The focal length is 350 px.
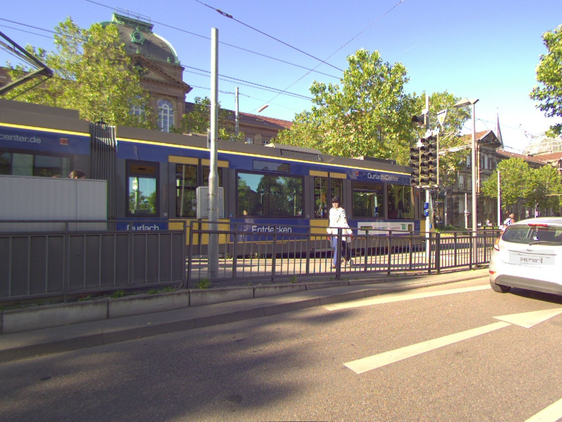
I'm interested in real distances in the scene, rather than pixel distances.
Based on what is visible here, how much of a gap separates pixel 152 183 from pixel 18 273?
14.7 feet

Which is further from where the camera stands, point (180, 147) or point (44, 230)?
point (180, 147)

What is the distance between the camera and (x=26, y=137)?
23.3ft

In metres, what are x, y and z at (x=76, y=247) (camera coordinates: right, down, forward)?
(-2.44, 0.42, 4.29)

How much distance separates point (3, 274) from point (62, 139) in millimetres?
4357

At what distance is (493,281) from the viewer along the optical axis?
6.31 meters

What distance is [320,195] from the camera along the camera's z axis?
10945 mm

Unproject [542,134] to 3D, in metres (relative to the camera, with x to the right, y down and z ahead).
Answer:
(14.32, -4.01, 18.17)

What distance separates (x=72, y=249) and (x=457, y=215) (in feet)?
238

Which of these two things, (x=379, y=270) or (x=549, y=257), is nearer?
(x=549, y=257)

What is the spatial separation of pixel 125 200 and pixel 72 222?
5821 mm

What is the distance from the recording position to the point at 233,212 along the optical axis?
941 centimetres

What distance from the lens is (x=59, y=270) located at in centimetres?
423

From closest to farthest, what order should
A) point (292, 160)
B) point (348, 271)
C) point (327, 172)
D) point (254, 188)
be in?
1. point (348, 271)
2. point (292, 160)
3. point (327, 172)
4. point (254, 188)

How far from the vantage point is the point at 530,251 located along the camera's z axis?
5677mm

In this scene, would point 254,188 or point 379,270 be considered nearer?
point 379,270

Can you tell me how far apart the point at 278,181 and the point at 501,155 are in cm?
8086

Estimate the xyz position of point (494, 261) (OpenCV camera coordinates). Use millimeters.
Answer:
(3872, 875, 6046)

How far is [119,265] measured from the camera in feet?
14.9

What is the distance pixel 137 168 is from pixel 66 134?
1.49 metres

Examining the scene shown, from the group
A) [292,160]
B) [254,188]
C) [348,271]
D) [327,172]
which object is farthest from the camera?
[254,188]

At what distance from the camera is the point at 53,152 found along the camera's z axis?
7.34 m

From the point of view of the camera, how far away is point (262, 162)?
32.7 feet
